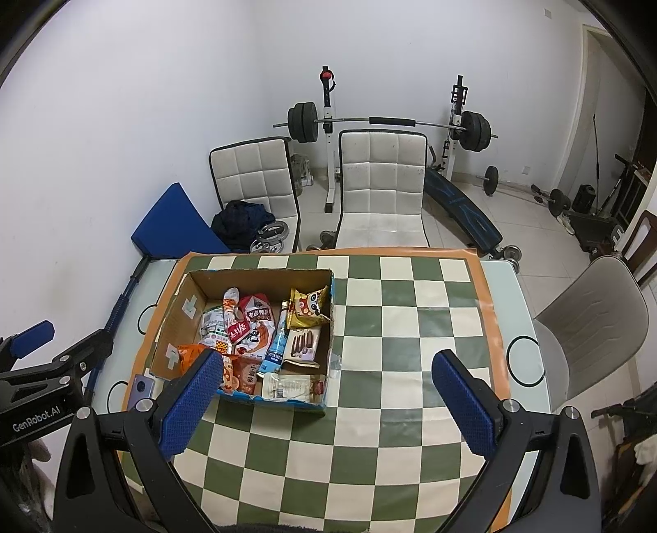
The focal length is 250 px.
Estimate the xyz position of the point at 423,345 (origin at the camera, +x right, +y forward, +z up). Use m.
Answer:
(0.198, 0.473, -0.136)

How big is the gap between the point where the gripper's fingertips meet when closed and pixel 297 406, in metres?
0.271

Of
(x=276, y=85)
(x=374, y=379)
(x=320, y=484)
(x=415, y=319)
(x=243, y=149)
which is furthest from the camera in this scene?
(x=276, y=85)

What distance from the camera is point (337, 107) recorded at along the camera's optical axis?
68.34 inches

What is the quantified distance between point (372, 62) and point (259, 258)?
72.76 inches

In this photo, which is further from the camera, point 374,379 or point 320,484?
point 374,379

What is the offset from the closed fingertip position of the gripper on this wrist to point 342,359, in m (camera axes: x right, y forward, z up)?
(0.031, 0.346, -0.121)

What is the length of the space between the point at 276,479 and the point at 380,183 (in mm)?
1142

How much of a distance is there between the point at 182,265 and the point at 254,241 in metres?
0.481

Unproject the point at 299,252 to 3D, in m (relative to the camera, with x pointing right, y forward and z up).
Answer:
(-0.070, 0.676, 0.069)

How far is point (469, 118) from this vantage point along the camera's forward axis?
131.9 centimetres

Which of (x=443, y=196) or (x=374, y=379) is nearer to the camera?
(x=374, y=379)

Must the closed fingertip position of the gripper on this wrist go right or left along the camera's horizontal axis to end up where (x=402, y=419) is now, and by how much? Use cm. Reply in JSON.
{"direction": "right", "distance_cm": 13.6}

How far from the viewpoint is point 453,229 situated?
1697 millimetres

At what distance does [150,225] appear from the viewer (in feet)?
2.274

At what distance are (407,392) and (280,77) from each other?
2201 mm

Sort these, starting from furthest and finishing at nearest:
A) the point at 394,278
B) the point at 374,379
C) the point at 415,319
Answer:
1. the point at 394,278
2. the point at 415,319
3. the point at 374,379

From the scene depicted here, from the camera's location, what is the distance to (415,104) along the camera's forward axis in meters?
1.616

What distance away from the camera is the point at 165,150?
732mm

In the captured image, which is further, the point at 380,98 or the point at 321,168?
the point at 321,168

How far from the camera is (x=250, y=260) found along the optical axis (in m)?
0.662

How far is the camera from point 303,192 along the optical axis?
83.43 inches

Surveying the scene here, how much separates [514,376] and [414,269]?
1.160ft

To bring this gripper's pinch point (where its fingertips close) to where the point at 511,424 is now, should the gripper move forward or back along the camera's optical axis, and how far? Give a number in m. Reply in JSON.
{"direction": "back", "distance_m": 0.073}

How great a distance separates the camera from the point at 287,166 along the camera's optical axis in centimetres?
105.7

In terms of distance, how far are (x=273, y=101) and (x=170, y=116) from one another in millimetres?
1325

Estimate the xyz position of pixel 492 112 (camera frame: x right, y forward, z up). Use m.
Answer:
(1.455, 1.488, 1.444)
